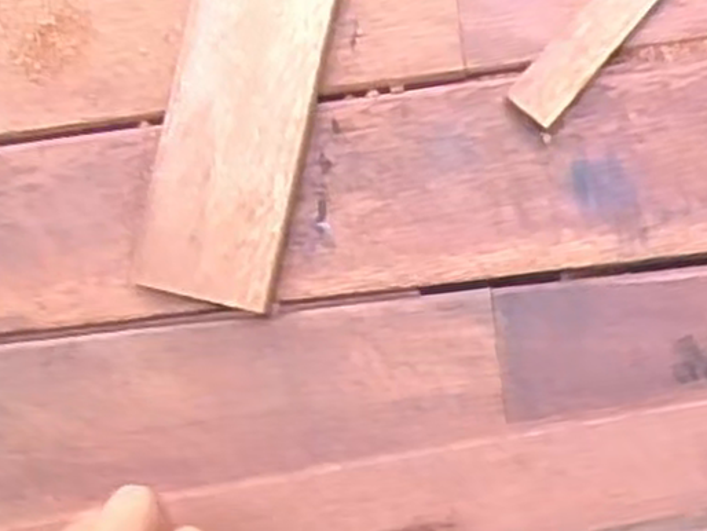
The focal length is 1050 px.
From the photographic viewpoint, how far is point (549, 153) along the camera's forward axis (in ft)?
1.546

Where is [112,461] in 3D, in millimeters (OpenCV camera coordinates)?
(-112, 91, 489)

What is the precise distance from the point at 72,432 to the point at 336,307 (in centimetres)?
13.9

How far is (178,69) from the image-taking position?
487 millimetres

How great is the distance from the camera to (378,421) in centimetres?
47.8

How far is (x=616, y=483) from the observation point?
44.5 centimetres

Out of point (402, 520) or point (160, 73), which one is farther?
point (160, 73)

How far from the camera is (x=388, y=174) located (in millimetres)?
480

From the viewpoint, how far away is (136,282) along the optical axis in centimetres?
48.7

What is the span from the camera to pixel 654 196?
1.533ft

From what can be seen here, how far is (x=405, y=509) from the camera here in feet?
1.486

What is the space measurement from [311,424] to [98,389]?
0.335ft

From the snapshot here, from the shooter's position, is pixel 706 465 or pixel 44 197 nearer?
pixel 706 465

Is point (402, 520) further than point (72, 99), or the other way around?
point (72, 99)

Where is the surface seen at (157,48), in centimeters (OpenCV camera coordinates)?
(-9.4, -10.4, 49.8)

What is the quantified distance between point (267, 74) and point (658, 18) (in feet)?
0.573

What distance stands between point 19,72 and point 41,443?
17.9cm

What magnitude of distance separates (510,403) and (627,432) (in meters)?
0.053

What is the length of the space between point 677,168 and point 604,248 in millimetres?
47

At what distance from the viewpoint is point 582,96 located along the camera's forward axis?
1.545 feet

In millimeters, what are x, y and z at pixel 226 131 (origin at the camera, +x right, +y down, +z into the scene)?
(-58, -61, 476)
